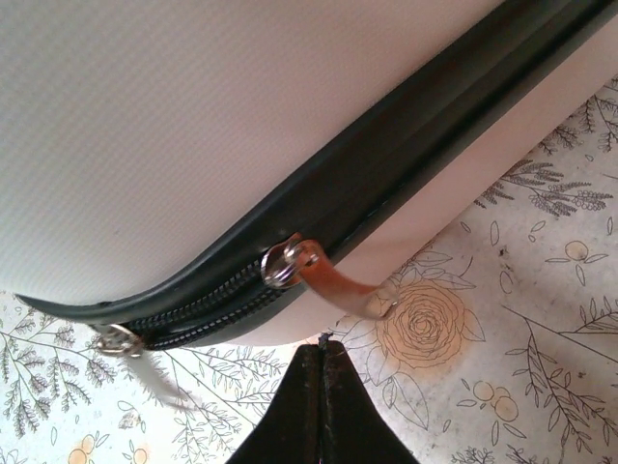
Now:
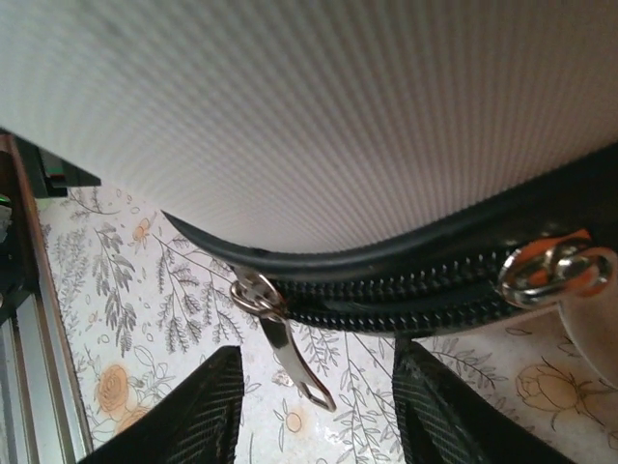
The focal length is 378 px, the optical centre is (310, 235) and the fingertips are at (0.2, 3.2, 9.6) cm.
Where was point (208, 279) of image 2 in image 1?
[53, 355]
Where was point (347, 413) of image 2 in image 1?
[181, 432]
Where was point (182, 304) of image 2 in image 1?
[29, 387]
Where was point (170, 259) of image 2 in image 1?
[14, 347]
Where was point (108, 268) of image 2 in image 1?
out of view
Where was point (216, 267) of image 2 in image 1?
[60, 341]
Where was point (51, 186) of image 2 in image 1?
out of view
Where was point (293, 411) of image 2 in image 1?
[138, 447]
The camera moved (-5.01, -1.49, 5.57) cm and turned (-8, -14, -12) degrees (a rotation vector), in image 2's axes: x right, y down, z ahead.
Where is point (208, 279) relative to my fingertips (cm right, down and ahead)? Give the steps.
Match in image 1: (53, 355)
Lens distortion: too large to triangulate
Depth by eye ≈ 22.6 cm
Right of the camera = (x - centre x) · depth / focal length = (208 - 310) · 22.6 / 378 = -6.1 cm
Down from the camera = (y - centre y) · depth / focal length = (279 - 235) · 22.6 / 378 = 2.6 cm
From the fingertips = (right, down, depth) - fingertips = (-6.1, 2.6, 22.6) - (0.2, 3.2, 9.6) = (-6.3, -0.6, 13.0) cm
Between the fingers? no
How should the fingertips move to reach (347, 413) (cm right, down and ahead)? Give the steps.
Match in image 1: (181, 432)
Lens distortion: small
Without the rotation = (181, 432) rotated by (8, 14, 12) degrees = (253, 342)
Disparity in x = 253 - 347 = -94 px
Pixels from centre = 253 - 310 = -57 px
Depth = (focal length · move right - pixels from centre · move ahead) / disparity = (378 · (-5.01) - (-57) · 5.57) / (-94) = (-1893.78 - (-317.49)) / (-94) = -1576.29 / (-94) = 16.8 cm
Right of the camera = (x - centre x) · depth / focal length = (347 - 310) · 16.8 / 378 = 1.6 cm
Down from the camera = (y - centre y) · depth / focal length = (413 - 235) · 16.8 / 378 = 7.9 cm
From the fingertips = (right, down, depth) - fingertips = (1.6, 7.9, 16.8) - (0.2, 3.2, 9.6) = (1.4, 4.7, 7.2) cm
Between the fingers? no
